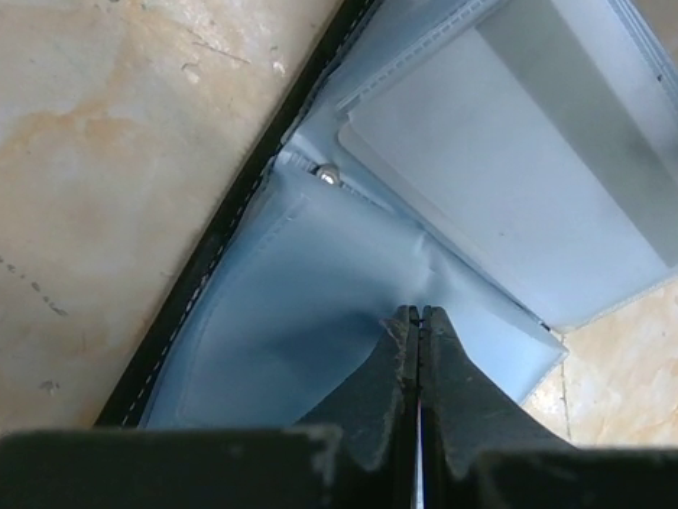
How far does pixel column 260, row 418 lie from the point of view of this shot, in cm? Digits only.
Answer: 13.6
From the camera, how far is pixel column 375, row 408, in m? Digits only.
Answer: 0.089
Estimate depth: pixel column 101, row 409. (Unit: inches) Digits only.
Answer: 5.0
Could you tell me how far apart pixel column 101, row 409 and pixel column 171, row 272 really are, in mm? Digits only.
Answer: 29
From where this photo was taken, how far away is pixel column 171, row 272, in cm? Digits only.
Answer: 12.7
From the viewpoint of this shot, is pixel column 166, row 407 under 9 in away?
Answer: yes
